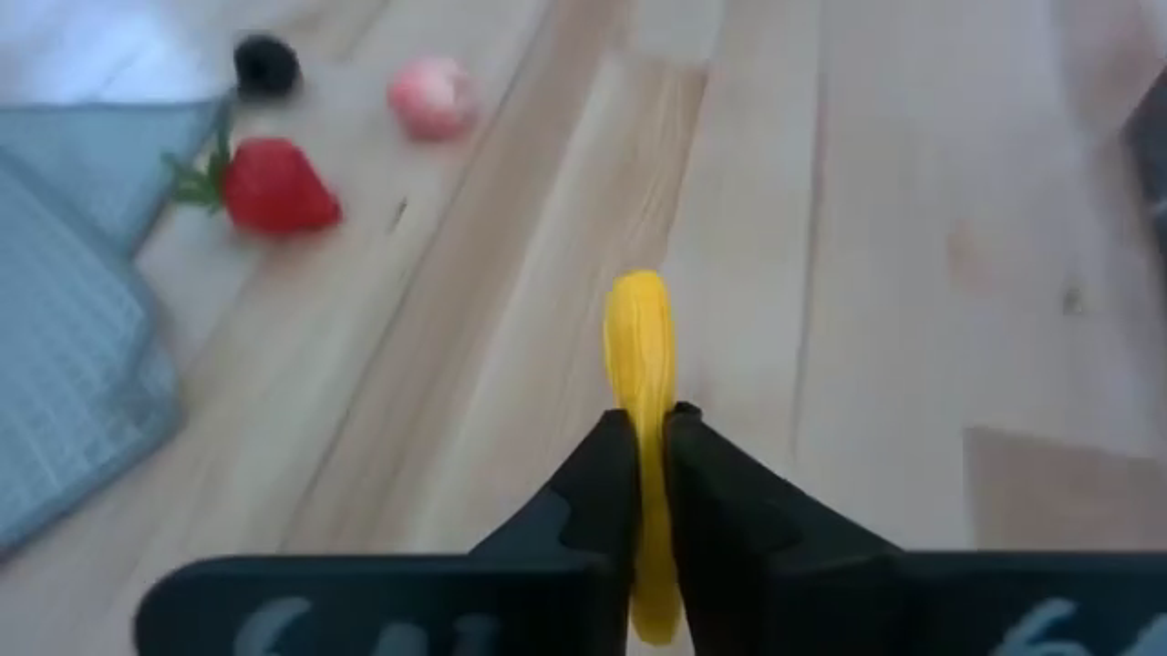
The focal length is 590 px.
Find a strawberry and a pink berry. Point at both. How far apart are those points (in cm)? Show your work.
Strawberry: pixel (261, 181), depth ≈ 19.0 cm
Pink berry: pixel (431, 99), depth ≈ 22.5 cm
Difference across the image ≈ 6.1 cm
Depth difference = 22.5 - 19.0 = 3.5 cm
Straight-line distance = sqrt(difference across the image^2 + depth difference^2) = sqrt(6.1^2 + 3.5^2) = 7.0 cm
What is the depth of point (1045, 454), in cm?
15.2
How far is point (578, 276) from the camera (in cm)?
19.3
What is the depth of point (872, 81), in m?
0.24
